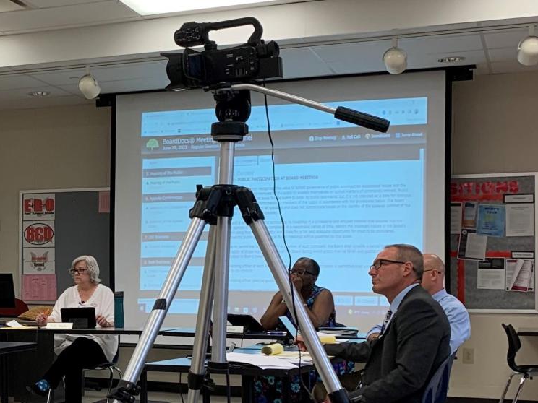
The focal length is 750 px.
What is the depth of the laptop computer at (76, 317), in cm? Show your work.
Edge pixels: (61, 318), (96, 317)
True span ≈ 25.5 cm
Span in the image = √((96 - 61)² + (318 - 317)²) = 35 px
Depth = focal length × true span / span in the image = 750 × 25.5 / 35 = 546.4 cm
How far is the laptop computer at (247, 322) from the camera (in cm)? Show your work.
Edge pixels: (227, 314), (263, 331)
True span ≈ 26.8 cm
Span in the image = √((263 - 227)² + (331 - 314)²) = 40 px
Depth = focal length × true span / span in the image = 750 × 26.8 / 40 = 502.5 cm
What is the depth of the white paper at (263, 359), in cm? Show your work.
Edge pixels: (226, 355), (311, 364)
True span ≈ 33.0 cm
Span in the image = √((311 - 226)² + (364 - 355)²) = 85 px
Depth = focal length × true span / span in the image = 750 × 33.0 / 85 = 291.2 cm
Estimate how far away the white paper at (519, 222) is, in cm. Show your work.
Edge pixels: (519, 203), (519, 236)
True span ≈ 26.9 cm
Span in the image = 236 - 203 = 33 px
Depth = focal length × true span / span in the image = 750 × 26.9 / 33 = 611.4 cm
